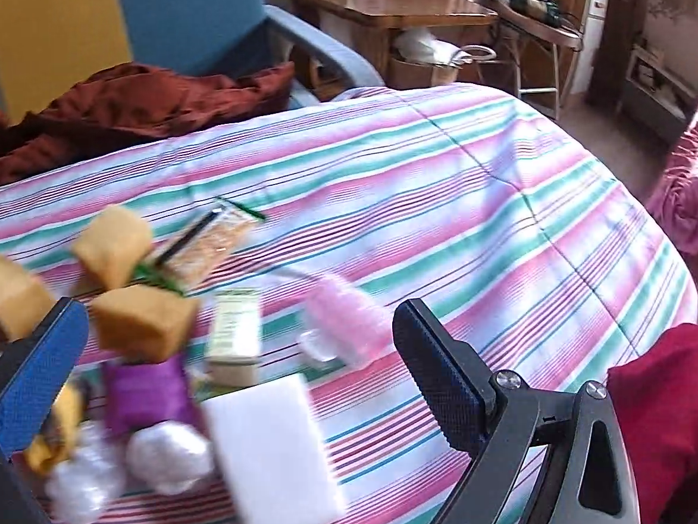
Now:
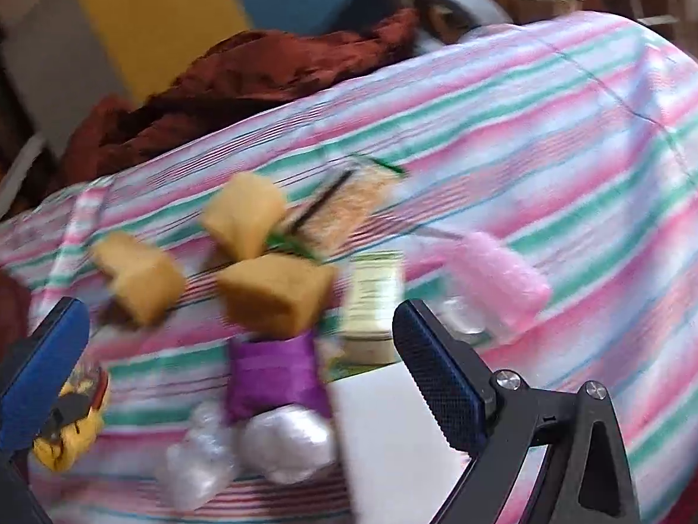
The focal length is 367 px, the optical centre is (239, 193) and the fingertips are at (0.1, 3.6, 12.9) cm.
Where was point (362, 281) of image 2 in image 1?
[225, 313]
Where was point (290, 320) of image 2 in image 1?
[160, 345]
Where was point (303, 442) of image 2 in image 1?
[185, 454]
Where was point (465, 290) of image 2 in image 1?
[319, 324]
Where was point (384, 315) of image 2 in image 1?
[243, 344]
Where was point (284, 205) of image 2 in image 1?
[151, 239]
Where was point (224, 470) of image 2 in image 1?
[113, 484]
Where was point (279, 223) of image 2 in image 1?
[146, 256]
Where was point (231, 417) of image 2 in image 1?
[112, 434]
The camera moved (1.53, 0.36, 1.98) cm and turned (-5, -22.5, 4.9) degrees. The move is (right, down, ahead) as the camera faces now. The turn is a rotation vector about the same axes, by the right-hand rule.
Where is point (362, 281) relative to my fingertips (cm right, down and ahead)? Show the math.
Same point in image 1: (225, 313)
Lens distortion: too large to triangulate
Estimated depth ≈ 20.7 cm
Right of the camera ≈ 7.3 cm
Down from the camera ≈ 5.3 cm
From the fingertips = (right, down, depth) − fingertips = (7.3, 5.3, 20.7) − (0.1, 3.6, 12.9) = (7.2, 1.7, 7.8) cm
Is that point where the fingertips would close? no
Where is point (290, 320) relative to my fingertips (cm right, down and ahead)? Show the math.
Same point in image 1: (160, 345)
Lens distortion: too large to triangulate
Estimated depth ≈ 20.0 cm
Right of the camera ≈ 2.9 cm
Down from the camera ≈ 7.3 cm
From the fingertips = (right, down, depth) − fingertips = (2.9, 7.3, 20.0) − (0.1, 3.6, 12.9) = (2.8, 3.7, 7.1) cm
Is that point where the fingertips would close? no
